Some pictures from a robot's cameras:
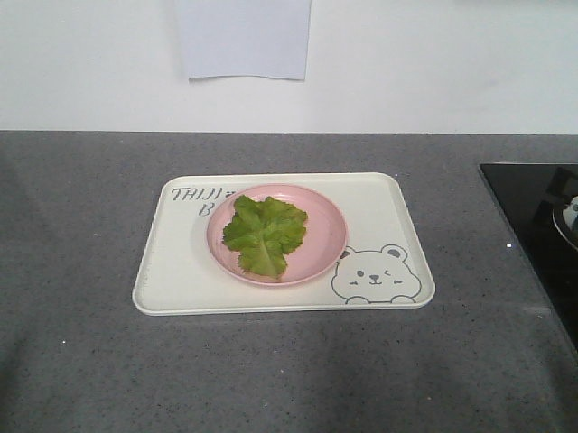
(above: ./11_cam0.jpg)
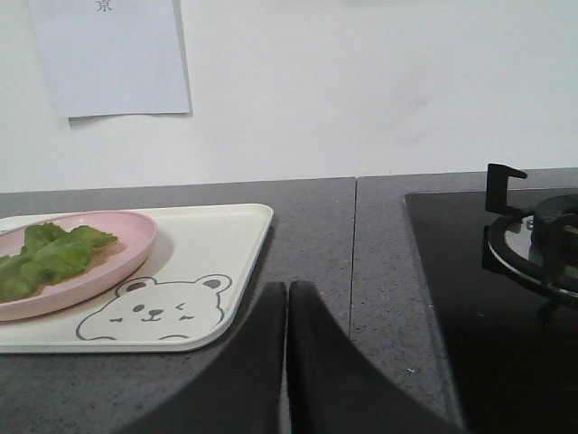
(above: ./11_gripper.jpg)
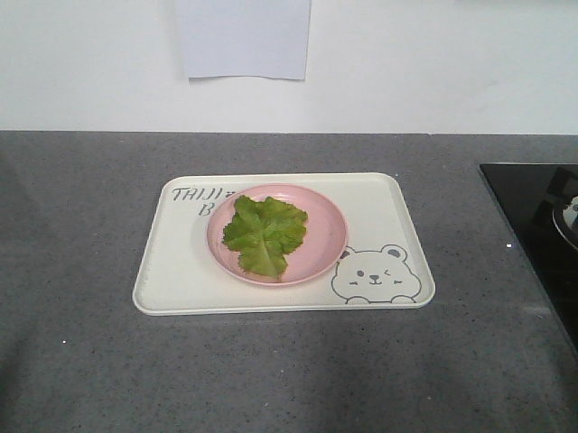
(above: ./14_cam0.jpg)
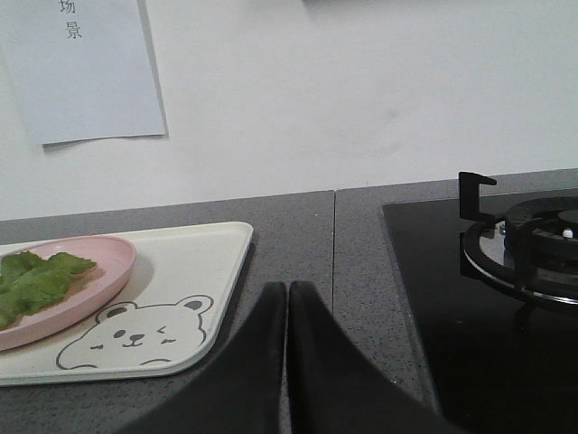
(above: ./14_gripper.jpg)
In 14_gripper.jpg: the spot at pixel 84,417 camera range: 28.7 centimetres.
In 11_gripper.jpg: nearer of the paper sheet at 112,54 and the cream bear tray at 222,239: The cream bear tray.
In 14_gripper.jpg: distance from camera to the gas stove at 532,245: 35.7 centimetres.
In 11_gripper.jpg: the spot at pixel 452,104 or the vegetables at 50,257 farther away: The spot at pixel 452,104.
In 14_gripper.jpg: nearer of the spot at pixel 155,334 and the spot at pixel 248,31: The spot at pixel 155,334.
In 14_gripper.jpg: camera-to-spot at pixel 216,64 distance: 64.2 centimetres.
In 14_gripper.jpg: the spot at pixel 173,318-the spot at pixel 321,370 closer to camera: The spot at pixel 321,370.
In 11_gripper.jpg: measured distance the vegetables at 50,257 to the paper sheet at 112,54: 35.6 centimetres.
